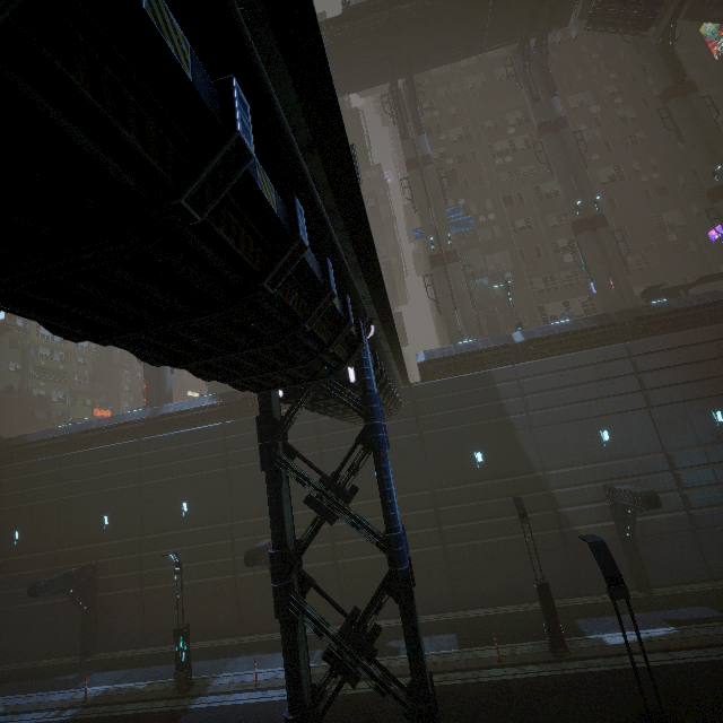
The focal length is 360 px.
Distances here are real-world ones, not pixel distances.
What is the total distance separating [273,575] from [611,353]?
2048 cm

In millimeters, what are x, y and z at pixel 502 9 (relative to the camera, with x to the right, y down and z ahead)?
(10426, -26085, 26797)

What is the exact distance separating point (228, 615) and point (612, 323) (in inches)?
1084

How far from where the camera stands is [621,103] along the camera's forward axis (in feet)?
116

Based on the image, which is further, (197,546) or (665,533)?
(197,546)

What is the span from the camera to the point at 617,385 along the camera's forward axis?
1950 cm

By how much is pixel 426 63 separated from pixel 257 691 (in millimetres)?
41809

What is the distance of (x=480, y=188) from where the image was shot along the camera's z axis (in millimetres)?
35469

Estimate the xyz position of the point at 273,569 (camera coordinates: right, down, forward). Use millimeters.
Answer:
(-1878, 4471, 7754)

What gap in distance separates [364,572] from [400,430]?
7.80m

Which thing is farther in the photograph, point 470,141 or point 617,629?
point 470,141

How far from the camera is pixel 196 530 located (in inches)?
853

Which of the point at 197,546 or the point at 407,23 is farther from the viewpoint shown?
the point at 407,23

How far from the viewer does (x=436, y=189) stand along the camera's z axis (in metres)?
28.9

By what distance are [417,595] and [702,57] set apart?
188ft

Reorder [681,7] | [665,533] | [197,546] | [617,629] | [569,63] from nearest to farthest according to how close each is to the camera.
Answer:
[617,629] < [665,533] < [197,546] < [681,7] < [569,63]

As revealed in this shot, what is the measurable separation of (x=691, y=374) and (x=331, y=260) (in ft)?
73.3

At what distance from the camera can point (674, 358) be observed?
1931 cm

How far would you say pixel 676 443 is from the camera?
1861 cm

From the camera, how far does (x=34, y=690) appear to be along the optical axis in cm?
1798

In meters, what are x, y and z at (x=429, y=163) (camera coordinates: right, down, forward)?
(5.58, -16.19, 29.52)

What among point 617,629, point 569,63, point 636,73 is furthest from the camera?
point 569,63

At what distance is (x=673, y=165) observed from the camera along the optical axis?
32.2 meters
